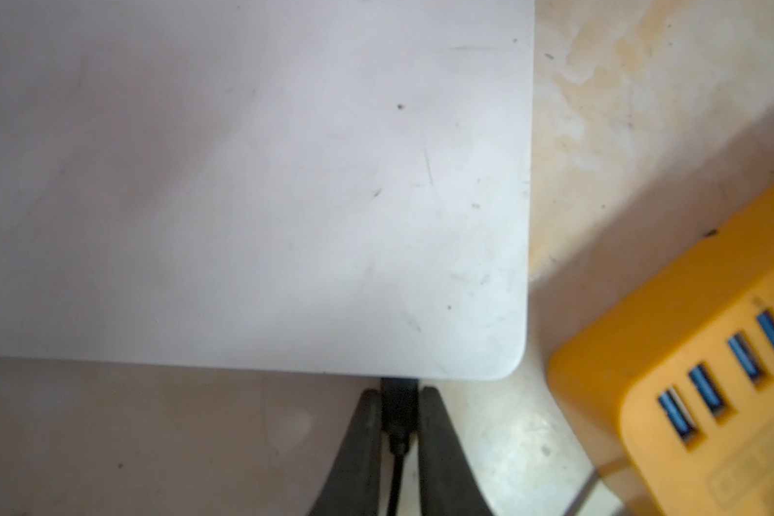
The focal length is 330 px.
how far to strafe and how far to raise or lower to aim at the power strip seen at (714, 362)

3.0 inches right, 1.0 inches up

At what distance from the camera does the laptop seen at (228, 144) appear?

3.5 inches

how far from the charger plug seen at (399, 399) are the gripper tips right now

0.2 inches

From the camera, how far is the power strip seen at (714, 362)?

3.0 inches

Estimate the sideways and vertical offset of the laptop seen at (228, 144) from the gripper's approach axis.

1.8 inches left, 2.6 inches up

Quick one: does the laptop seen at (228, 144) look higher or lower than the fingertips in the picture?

higher

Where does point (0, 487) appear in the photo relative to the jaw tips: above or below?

below

